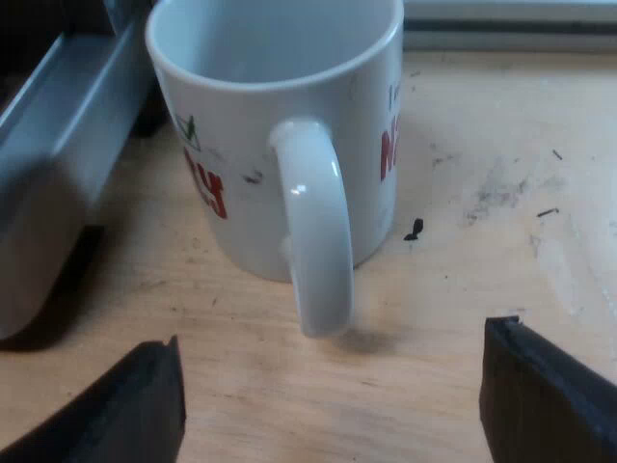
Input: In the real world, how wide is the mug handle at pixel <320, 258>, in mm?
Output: 16 millimeters.
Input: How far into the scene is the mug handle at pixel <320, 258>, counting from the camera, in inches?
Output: 6.4 inches.
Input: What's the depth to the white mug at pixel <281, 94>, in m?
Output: 0.165 meters.
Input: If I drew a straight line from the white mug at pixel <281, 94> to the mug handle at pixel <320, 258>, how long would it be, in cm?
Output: 4.7 centimeters.
